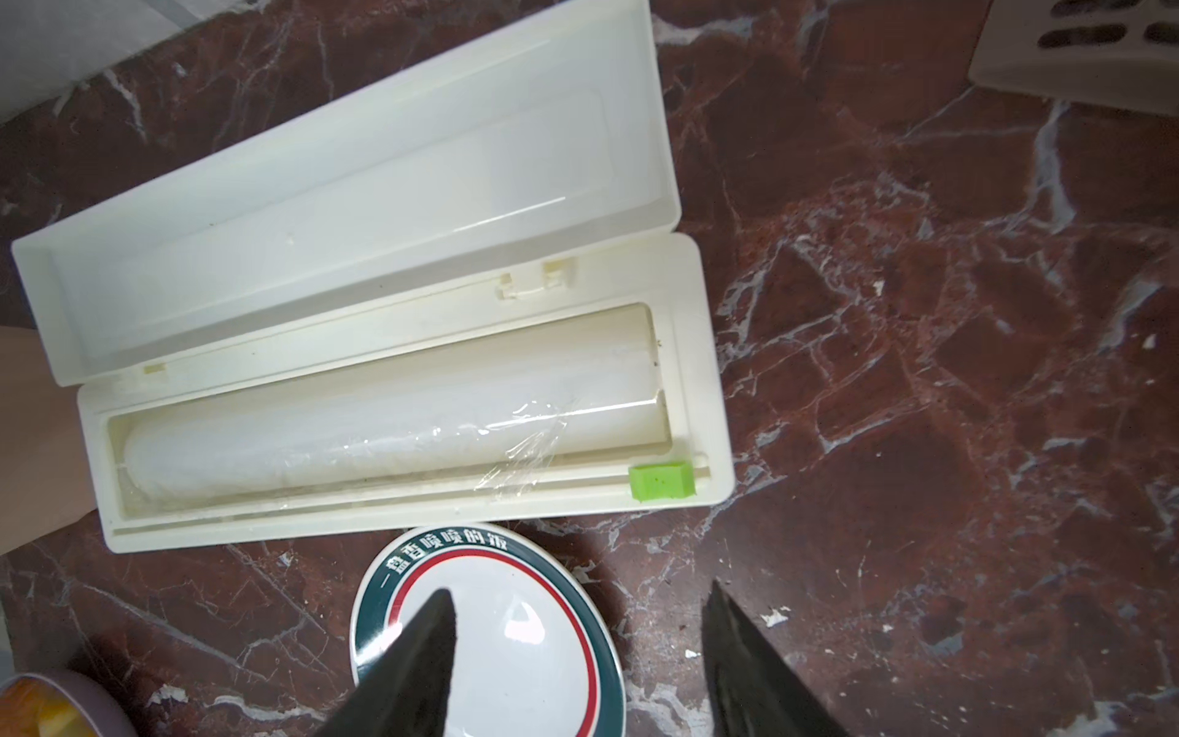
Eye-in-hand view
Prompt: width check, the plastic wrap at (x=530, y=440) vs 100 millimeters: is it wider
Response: no

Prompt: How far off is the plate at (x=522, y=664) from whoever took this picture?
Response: roughly 258 millimeters

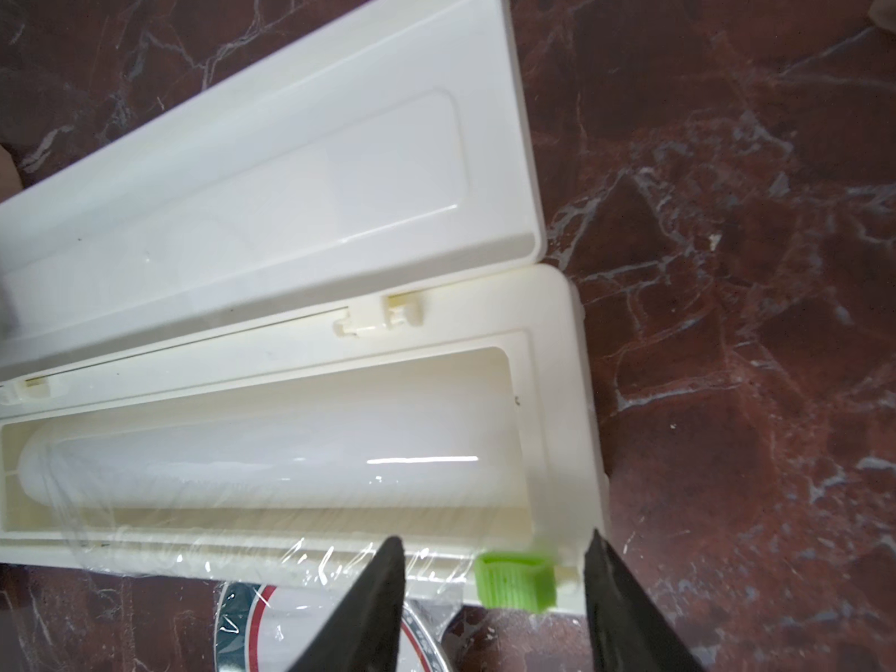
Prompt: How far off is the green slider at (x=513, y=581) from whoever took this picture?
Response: roughly 100 millimeters

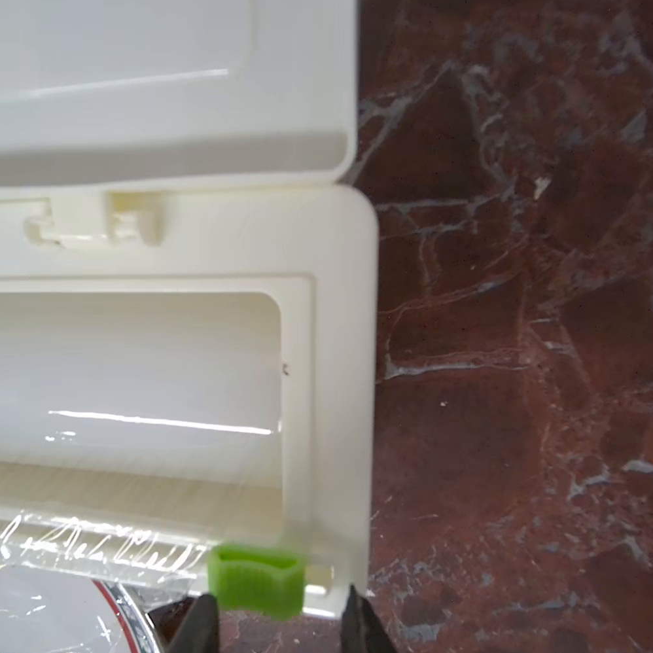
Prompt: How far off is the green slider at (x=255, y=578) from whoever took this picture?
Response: roughly 98 millimeters

